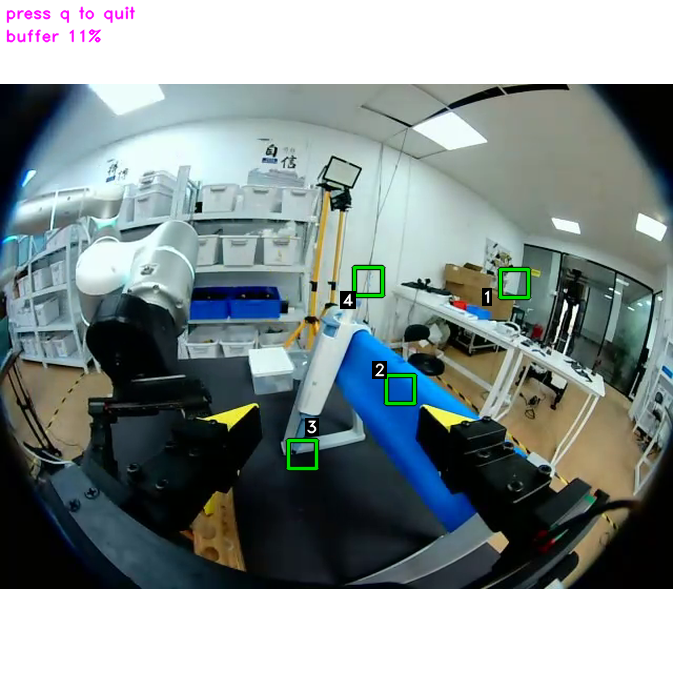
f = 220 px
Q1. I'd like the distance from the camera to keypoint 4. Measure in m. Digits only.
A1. 2.56

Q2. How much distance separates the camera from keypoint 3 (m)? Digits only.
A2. 0.36

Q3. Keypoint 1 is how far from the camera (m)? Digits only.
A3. 4.10

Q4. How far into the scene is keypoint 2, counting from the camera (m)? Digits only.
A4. 0.16

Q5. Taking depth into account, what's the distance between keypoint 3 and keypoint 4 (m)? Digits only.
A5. 2.37

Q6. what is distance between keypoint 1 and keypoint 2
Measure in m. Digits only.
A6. 5.85

